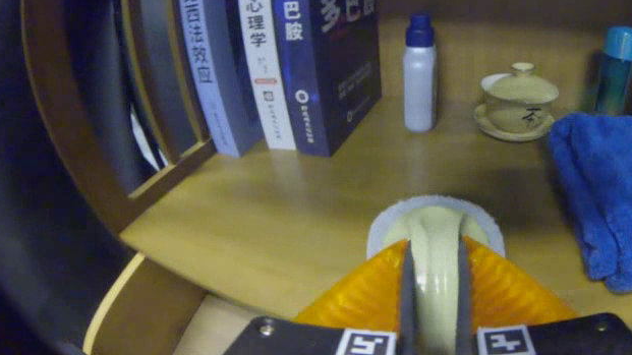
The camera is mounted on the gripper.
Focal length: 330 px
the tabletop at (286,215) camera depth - 27.0 cm.
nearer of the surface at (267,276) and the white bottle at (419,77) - The surface at (267,276).
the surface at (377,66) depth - 38.8 cm.
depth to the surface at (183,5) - 26.1 cm.
